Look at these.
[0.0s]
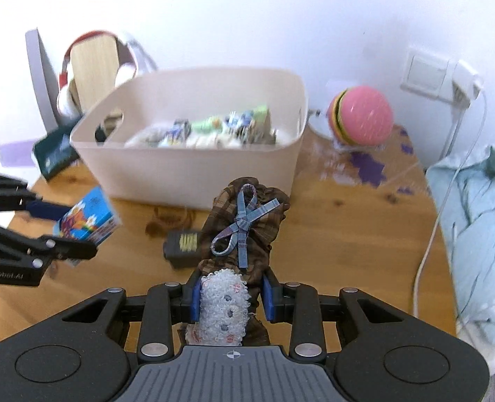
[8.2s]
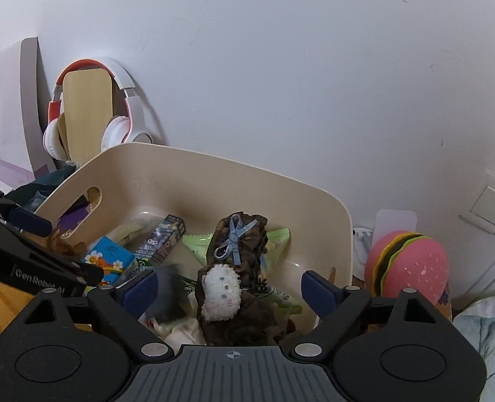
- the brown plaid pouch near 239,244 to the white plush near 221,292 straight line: 0.057m
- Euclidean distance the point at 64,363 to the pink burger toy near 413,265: 0.285m
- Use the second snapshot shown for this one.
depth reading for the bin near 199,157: 0.298m
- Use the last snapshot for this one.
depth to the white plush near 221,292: 0.184m
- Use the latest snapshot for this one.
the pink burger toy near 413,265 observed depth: 0.224m
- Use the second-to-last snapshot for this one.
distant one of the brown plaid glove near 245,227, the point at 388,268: The point at 388,268
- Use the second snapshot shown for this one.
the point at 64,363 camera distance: 0.040m
